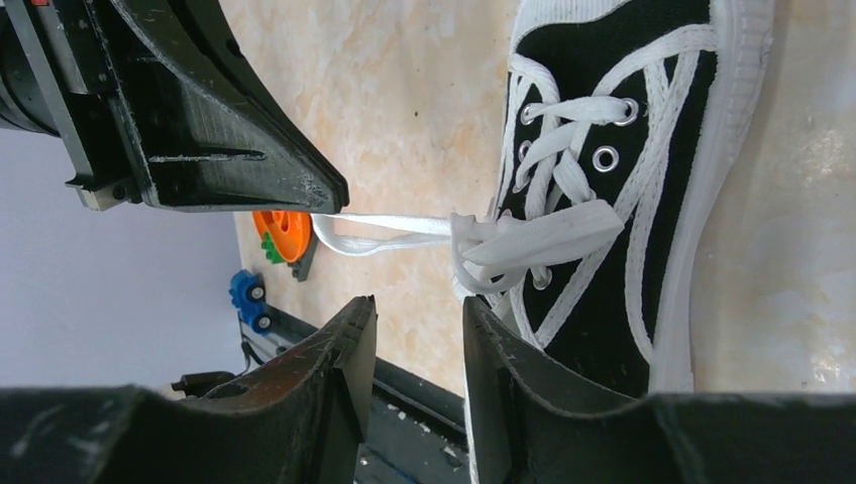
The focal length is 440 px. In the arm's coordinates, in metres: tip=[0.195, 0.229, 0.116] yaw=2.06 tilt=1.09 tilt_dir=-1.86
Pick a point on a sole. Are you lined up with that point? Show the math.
Sole: at (732, 100)
Spot straight below the gripper: (593, 263)
Offset right in the image ≈ 0.060 m
Offset up in the image ≈ 0.069 m
Image right, in the arm's axes = (cos(yaw), sin(yaw)) = (cos(2.06), sin(2.06)) = (-0.470, 0.883)
Image up, in the arm's axes = (-sin(yaw), cos(yaw)) = (-0.883, -0.470)
Move = offset right * image right + offset up * image up = 0.060 * (-0.470, 0.883) + 0.069 * (-0.883, -0.470) = (-0.089, 0.021) m
Goal = tip + move = (0.195, 0.229) + (-0.089, 0.021) = (0.106, 0.250) m
Distance to move = sqrt((-0.089)^2 + 0.021^2) = 0.091 m
Lined up (within 0.02 m)? 0.091 >= 0.02, so no
